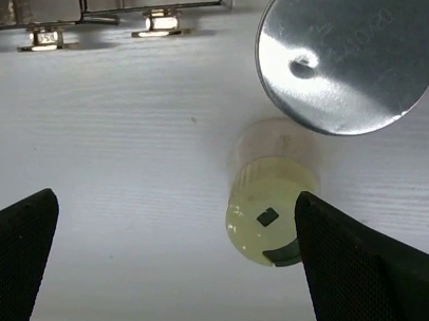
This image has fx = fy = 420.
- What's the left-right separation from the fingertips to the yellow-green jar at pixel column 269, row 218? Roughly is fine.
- Approximately 4 centimeters to the right.
